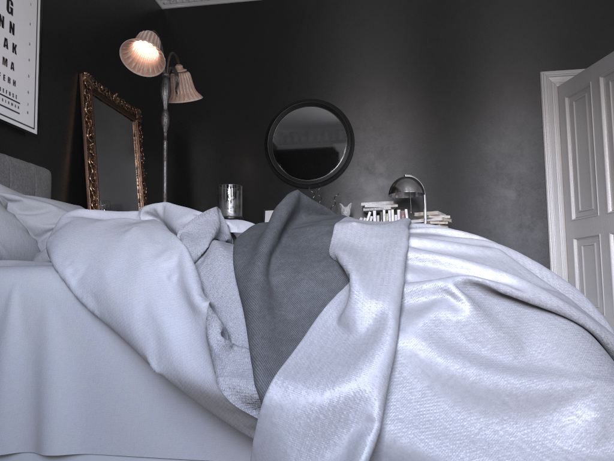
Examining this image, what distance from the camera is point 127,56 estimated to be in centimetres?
378

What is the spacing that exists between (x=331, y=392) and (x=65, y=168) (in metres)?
3.50

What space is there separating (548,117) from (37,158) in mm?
4455

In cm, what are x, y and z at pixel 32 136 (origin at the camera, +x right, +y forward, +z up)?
(-184, 357, 70)

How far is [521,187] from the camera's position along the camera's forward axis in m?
5.11

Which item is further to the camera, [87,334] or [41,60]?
[41,60]

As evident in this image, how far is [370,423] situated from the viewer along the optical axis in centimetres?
105

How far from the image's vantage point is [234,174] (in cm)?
553

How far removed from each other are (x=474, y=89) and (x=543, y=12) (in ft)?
3.26

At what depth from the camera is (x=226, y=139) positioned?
5.57 m

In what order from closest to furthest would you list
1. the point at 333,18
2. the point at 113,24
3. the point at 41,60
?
1. the point at 41,60
2. the point at 113,24
3. the point at 333,18

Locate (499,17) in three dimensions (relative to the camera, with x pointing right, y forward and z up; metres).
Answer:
(1.91, 5.27, 2.22)

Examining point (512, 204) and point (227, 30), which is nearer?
point (512, 204)

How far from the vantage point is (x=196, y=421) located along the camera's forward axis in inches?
57.6

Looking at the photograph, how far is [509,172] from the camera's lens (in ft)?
16.9

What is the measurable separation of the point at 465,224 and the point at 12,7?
160 inches

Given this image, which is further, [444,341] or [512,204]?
[512,204]

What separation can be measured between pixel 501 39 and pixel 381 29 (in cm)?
119

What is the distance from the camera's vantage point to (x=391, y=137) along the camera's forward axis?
533 centimetres

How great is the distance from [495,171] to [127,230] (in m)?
4.28

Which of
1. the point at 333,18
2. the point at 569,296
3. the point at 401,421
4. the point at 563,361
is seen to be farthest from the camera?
the point at 333,18

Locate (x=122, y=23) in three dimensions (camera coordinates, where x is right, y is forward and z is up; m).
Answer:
(-1.69, 4.88, 2.00)

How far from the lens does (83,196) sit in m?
4.16
